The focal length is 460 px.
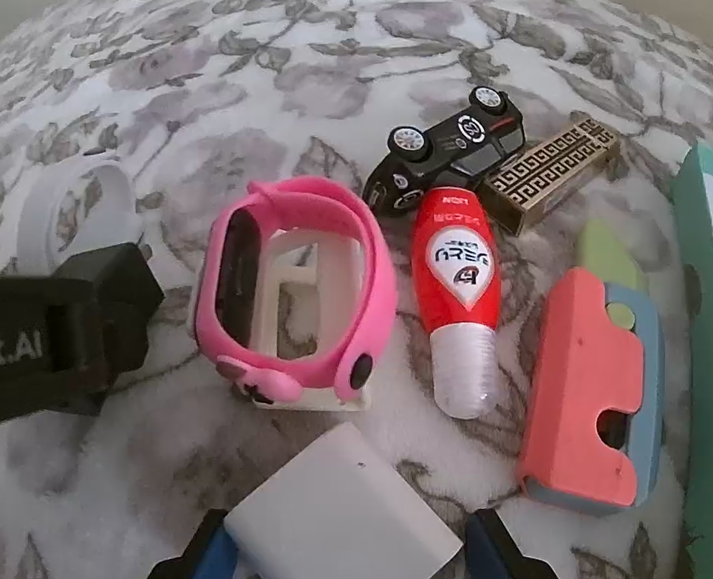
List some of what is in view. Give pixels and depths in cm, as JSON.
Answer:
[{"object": "teal tray", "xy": [709, 395], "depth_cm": 10.7}, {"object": "coral case", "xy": [591, 388], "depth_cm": 10.9}, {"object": "white block", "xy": [343, 535], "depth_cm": 8.8}, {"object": "pink watch", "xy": [292, 303], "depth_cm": 15.0}, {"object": "floral blanket", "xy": [266, 48], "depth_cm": 25.6}, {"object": "red tube", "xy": [454, 295], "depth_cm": 12.8}]

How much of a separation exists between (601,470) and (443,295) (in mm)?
65

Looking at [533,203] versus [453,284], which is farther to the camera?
[533,203]

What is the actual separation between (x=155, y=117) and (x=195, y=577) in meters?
0.234

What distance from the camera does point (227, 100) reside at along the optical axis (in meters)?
0.226

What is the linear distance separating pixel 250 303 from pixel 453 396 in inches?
2.39

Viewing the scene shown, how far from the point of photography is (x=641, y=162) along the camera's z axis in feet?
0.606

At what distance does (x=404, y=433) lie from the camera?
125 millimetres

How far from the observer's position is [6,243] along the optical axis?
7.51 inches

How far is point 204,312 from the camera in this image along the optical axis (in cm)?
10.6

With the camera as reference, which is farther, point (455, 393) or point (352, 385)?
point (455, 393)

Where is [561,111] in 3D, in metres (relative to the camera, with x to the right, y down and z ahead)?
(0.102, -0.097, 0.205)

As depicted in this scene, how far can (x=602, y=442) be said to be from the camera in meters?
0.100

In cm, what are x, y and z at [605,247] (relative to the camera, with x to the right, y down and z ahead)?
(8.6, -1.9, 14.3)

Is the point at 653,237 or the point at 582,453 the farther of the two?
the point at 653,237

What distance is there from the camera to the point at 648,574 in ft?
0.310

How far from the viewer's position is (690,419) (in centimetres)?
11.9

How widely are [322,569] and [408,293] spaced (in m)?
0.092
